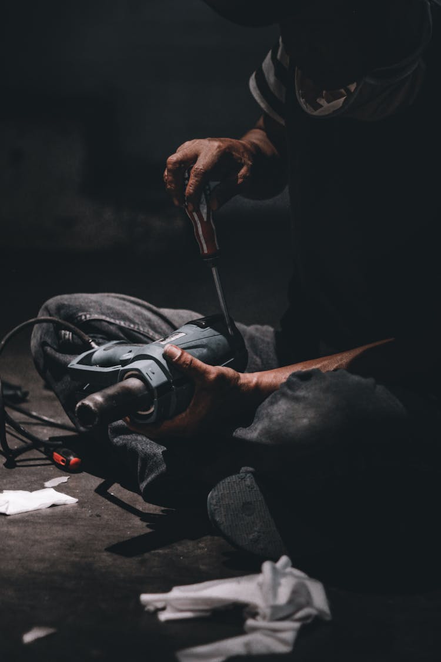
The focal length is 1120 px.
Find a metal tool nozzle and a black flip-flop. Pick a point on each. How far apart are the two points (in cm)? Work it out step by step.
Metal tool nozzle: at (113, 402), depth ≈ 123.3 cm
Black flip-flop: at (244, 516), depth ≈ 130.2 cm
Offset across the image ≈ 19.9 cm
Depth offset = 130.2 - 123.3 = 6.9 cm
Straight-line distance = √(offset across the image² + depth offset²) = √(19.9² + 6.9²) = 21.1 cm
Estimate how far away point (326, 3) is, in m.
1.34
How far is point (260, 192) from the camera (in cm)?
169.2
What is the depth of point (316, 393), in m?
1.30
